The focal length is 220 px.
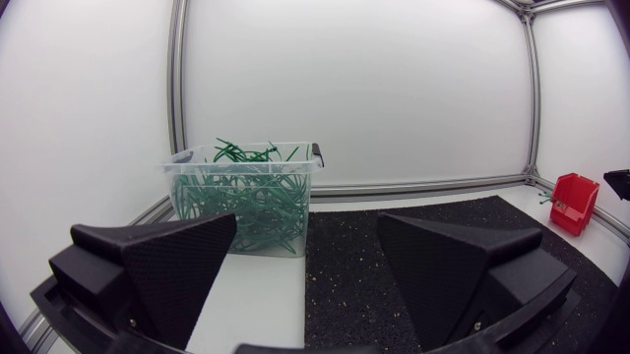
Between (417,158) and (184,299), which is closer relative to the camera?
(184,299)

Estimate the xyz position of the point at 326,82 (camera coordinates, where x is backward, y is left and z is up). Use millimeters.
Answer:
(-567, -55, 208)

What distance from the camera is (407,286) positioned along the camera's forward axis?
0.081 metres

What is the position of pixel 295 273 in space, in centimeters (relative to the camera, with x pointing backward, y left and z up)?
(-32.3, 1.6, -18.1)

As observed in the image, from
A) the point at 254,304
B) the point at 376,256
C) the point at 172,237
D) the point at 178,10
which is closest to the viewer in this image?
the point at 172,237

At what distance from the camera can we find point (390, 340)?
0.571ft

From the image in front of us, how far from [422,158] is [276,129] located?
445 mm

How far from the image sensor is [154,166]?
0.482m

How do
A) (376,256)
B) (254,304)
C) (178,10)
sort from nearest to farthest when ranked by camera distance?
(254,304), (376,256), (178,10)

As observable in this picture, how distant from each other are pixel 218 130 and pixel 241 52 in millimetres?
229

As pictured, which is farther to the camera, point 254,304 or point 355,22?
point 355,22

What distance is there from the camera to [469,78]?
0.551m

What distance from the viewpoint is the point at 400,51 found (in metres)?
0.541

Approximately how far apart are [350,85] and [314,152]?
0.293 meters

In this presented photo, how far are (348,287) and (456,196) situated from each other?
0.518 meters

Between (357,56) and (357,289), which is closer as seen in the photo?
(357,289)

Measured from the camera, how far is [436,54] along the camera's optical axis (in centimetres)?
53.8

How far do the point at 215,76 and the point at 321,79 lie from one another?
297mm

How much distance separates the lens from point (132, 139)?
0.394 metres

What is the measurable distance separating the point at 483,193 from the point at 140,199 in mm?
1006

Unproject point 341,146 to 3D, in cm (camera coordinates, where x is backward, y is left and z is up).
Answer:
(-60.9, -9.7, 3.9)

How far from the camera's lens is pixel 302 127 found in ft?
1.959

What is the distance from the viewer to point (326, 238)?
15.80 inches
